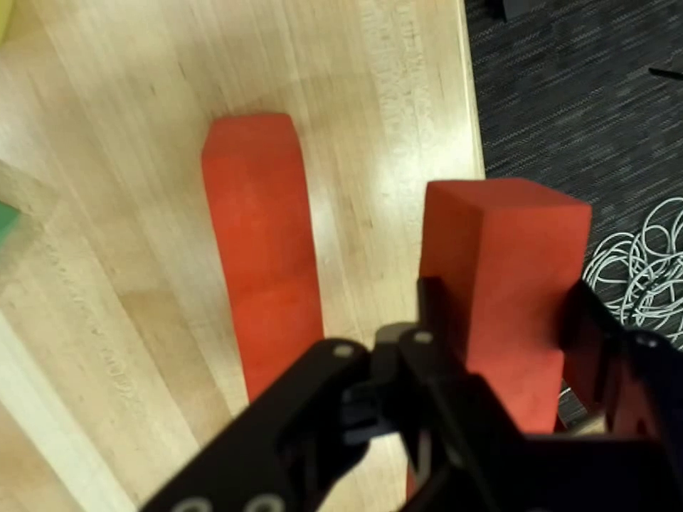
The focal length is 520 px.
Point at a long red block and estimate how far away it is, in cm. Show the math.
Location: (254, 175)
Edges: (221, 261), (313, 246)
Size in pixels = √((313 − 221)² + (261 − 246)²) = 93 px
Actual size ≈ 3.5 cm
Depth = focal length × actual size ÷ size in pixels = 520 × 3.5 ÷ 93 = 19.6 cm
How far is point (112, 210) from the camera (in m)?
0.253
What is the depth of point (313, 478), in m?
0.101
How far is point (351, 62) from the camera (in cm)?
25.1
